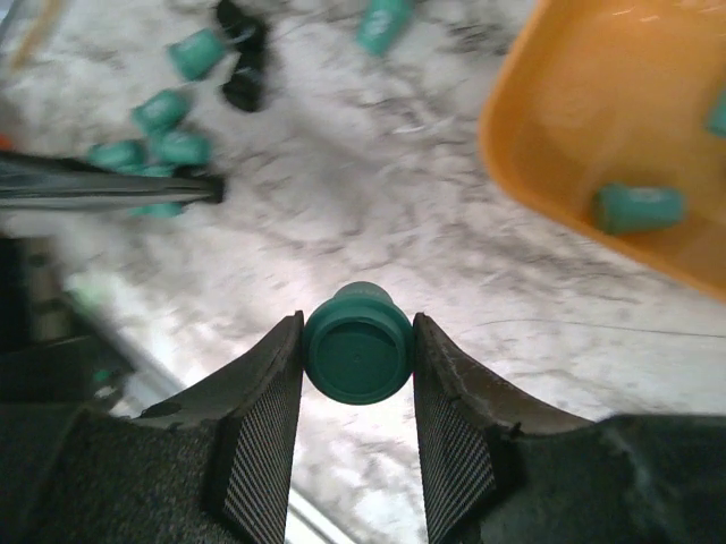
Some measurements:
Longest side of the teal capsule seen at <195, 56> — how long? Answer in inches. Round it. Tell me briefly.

The longest visible dimension of the teal capsule seen at <195, 56> is 2 inches.

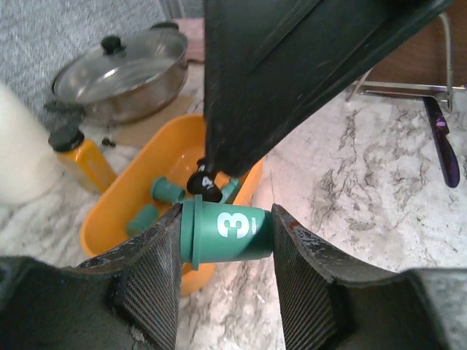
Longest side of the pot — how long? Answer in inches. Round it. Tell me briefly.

The longest visible dimension of the pot is 10 inches.

